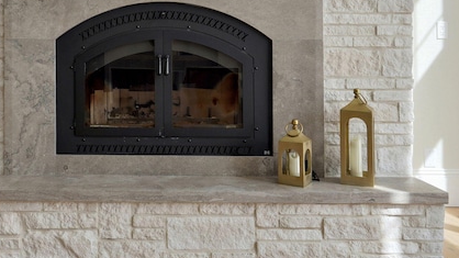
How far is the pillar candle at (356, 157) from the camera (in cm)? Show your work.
Edge pixels: (355, 136), (356, 176)
Physical size ≈ 18.7 cm
Size in pixels = √((356 − 355)² + (176 − 136)²) = 40 px
Focal length ≈ 520 px
Depth = focal length × physical size / size in pixels = 520 × 18.7 / 40 = 243.1 cm
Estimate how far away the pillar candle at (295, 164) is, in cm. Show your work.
Edge pixels: (294, 150), (294, 176)
Physical size ≈ 11.7 cm
Size in pixels = 176 − 150 = 26 px
Depth = focal length × physical size / size in pixels = 520 × 11.7 / 26 = 234.0 cm
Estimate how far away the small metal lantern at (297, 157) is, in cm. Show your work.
Edge pixels: (295, 118), (295, 186)
Physical size ≈ 30.9 cm
Size in pixels = 186 − 118 = 68 px
Depth = focal length × physical size / size in pixels = 520 × 30.9 / 68 = 236.3 cm
